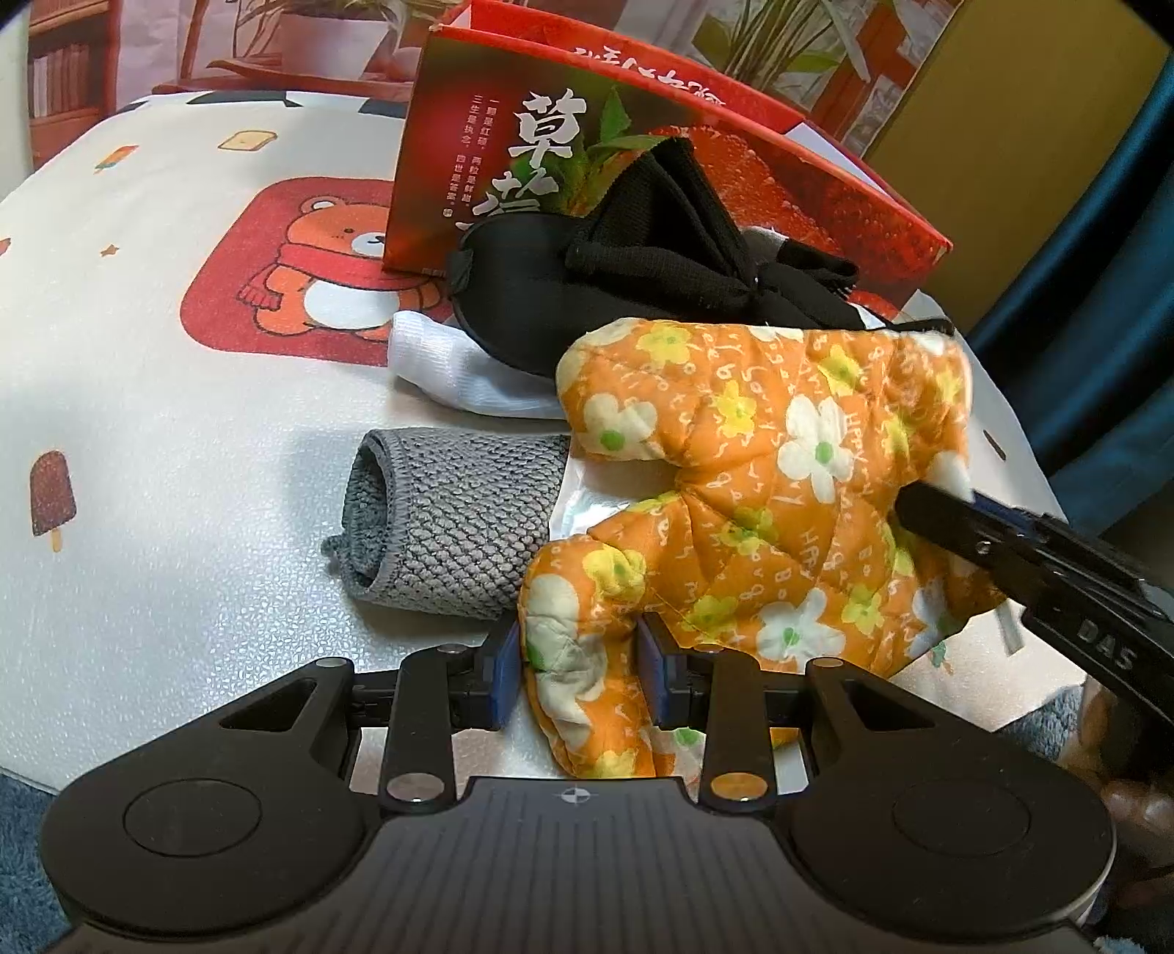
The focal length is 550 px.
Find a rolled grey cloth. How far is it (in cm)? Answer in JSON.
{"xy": [456, 522], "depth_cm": 14.4}
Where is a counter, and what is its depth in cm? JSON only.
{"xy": [147, 441], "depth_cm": 15.9}
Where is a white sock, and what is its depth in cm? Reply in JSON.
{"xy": [470, 368], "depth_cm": 20.0}
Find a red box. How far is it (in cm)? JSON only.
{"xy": [724, 161], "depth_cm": 21.7}
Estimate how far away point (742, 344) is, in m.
0.165
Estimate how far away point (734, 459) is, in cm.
15.2
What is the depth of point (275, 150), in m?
0.302
